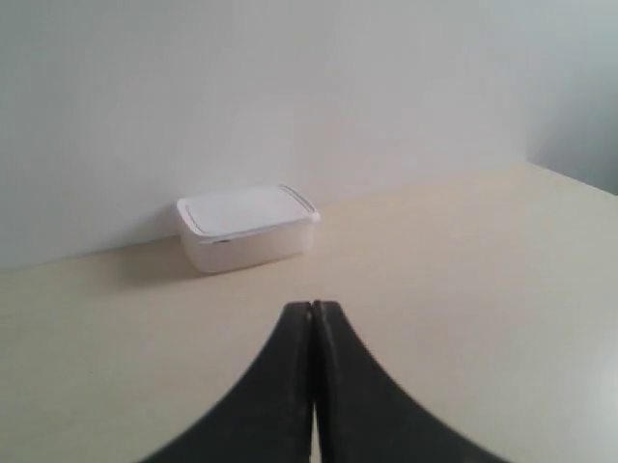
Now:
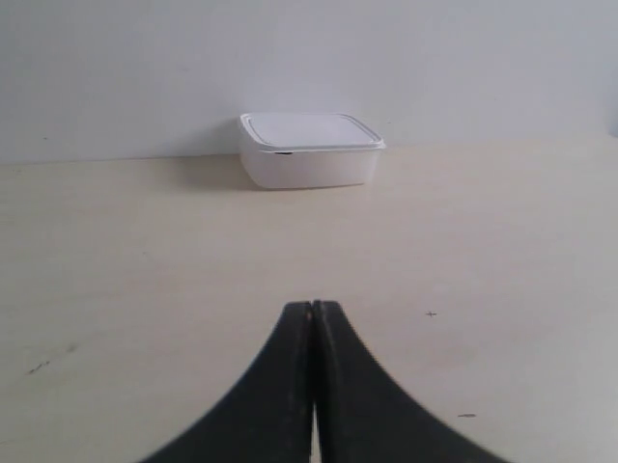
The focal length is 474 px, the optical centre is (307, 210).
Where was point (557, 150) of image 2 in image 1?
[480, 186]
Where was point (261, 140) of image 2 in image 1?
[199, 230]
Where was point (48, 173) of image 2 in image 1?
out of view
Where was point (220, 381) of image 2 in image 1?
out of view
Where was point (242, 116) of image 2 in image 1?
[179, 203]
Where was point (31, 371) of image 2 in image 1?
out of view
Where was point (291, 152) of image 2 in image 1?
[229, 239]
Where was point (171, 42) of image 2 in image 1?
[97, 145]
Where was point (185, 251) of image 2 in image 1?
[132, 365]
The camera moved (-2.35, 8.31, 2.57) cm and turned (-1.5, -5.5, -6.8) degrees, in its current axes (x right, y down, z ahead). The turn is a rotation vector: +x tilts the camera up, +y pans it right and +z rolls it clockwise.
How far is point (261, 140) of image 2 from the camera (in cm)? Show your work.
Same point in image 1: (199, 230)
Lens distortion: small
Corrected for the turn = (199, 230) rotated by (1.5, 5.5, 6.8) degrees = (245, 207)
Parallax in y = 207 - 140 = 67 px
Pixels from centre = 207 - 210 = -3 px
Depth = (focal length × move down - pixels from centre × move ahead) / parallax = (474 × 8.31 - (-3) × 2.57) / 67 = (3938.94 - (-7.71)) / 67 = 3946.65 / 67 = 58.9 cm
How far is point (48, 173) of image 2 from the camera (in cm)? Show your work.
Same point in image 1: out of view, so can't triangulate
Depth ≈ 59.1 cm
